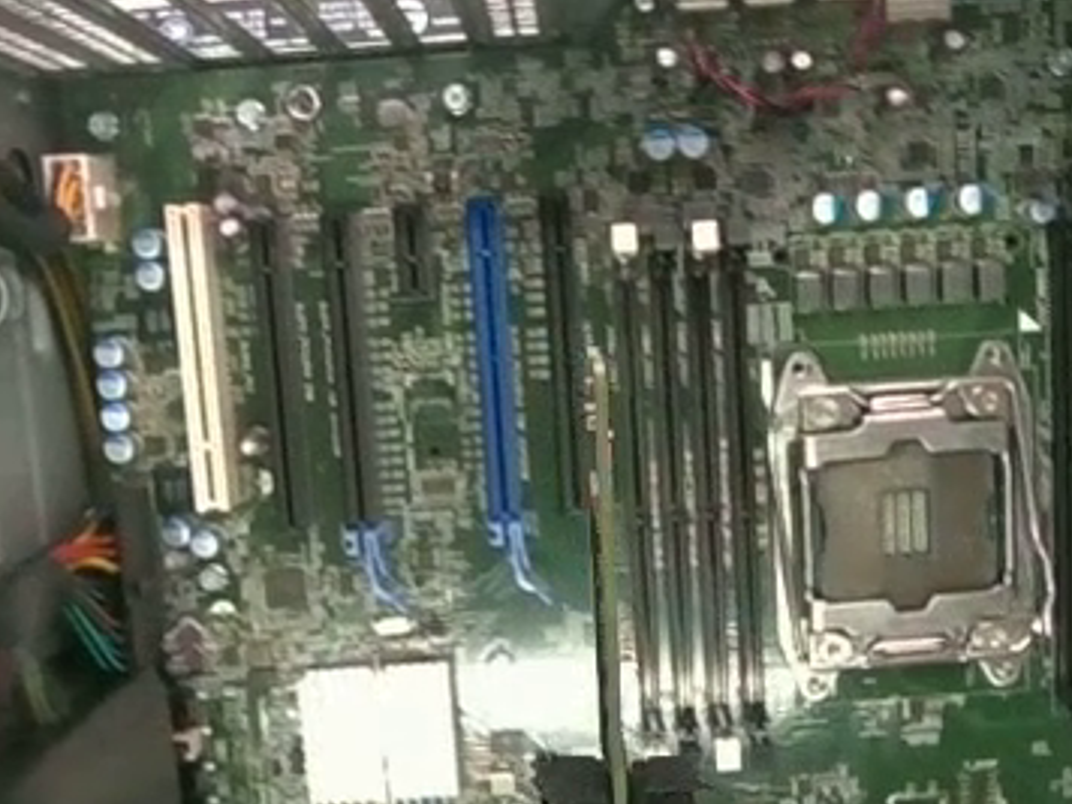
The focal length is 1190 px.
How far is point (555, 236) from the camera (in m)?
0.330
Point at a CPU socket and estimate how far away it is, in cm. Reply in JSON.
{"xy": [910, 555], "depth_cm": 34.8}
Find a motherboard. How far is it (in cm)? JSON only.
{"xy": [883, 305], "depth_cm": 33.8}
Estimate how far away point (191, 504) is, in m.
0.346
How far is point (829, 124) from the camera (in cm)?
33.7
